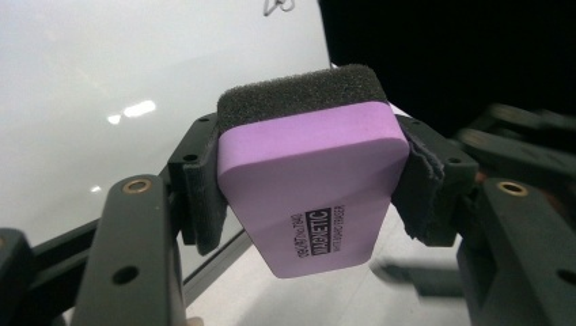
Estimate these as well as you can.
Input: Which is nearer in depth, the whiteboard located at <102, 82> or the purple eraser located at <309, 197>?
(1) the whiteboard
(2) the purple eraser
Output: 2
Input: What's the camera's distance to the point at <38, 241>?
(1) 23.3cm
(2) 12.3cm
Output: 2
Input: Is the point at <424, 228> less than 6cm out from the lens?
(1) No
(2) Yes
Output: 1
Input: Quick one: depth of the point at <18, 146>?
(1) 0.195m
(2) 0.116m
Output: 2
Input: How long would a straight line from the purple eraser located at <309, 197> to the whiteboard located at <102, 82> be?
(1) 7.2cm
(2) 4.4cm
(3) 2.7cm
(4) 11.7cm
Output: 4
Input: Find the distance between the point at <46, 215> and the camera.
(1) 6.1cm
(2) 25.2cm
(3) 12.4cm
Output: 3
